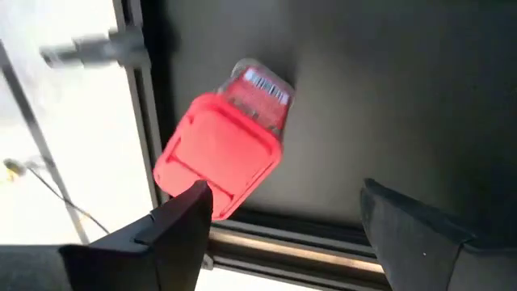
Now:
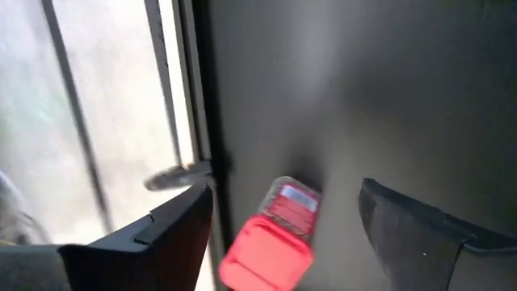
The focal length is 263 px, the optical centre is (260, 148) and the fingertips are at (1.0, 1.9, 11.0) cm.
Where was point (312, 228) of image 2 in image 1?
[282, 122]
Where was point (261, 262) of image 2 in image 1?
[211, 160]
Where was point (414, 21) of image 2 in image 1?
out of view
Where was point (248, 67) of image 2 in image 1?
out of view
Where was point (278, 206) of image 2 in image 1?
[240, 89]
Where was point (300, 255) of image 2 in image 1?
[265, 150]
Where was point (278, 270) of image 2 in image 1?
[233, 171]
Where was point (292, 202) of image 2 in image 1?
[259, 89]
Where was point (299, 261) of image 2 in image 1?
[264, 158]
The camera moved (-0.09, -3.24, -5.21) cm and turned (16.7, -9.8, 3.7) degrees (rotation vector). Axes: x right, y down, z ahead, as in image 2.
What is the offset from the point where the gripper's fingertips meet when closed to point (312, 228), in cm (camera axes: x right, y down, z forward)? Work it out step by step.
Match in image 1: (282, 122)
Lens distortion: small
Corrected for the turn = (282, 122) rotated by (-16.7, 9.8, -3.7) degrees = (330, 197)
Parallax in y = 197 - 228 = -31 px
Pixels from centre = 197 - 148 = 49 px
Depth = (focal length * move down - pixels from centre * move ahead) / parallax = (263 * (-3.24) - 49 * (-5.21)) / (-31) = (-852.12 - (-255.29)) / (-31) = -596.83 / (-31) = 19.3 cm
Right of the camera = (x - centre x) * depth / focal length = (312 - 260) * 19.3 / 263 = 3.8 cm
Down from the camera = (y - centre y) * depth / focal length = (228 - 148) * 19.3 / 263 = 5.9 cm
From the fingertips = (right, down, depth) - fingertips = (3.8, 5.9, 19.3) - (1.0, 1.9, 11.0) = (2.8, 4.0, 8.3) cm
Would the fingertips close on that exact spot? no
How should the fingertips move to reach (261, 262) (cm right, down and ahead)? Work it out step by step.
Match in image 1: (211, 160)
Lens distortion: small
Corrected for the turn = (211, 160) rotated by (-16.7, 9.8, -3.7) degrees = (259, 241)
Parallax in y = 241 - 262 = -21 px
Pixels from centre = 241 - 148 = 93 px
Depth = (focal length * move down - pixels from centre * move ahead) / parallax = (263 * (-3.24) - 93 * (-5.21)) / (-21) = (-852.12 - (-484.53)) / (-21) = -367.59 / (-21) = 17.5 cm
Right of the camera = (x - centre x) * depth / focal length = (261 - 260) * 17.5 / 263 = 0.1 cm
Down from the camera = (y - centre y) * depth / focal length = (262 - 148) * 17.5 / 263 = 7.6 cm
From the fingertips = (right, down, depth) - fingertips = (0.1, 7.6, 17.5) - (1.0, 1.9, 11.0) = (-0.9, 5.7, 6.5) cm
Would the fingertips close on that exact spot? no
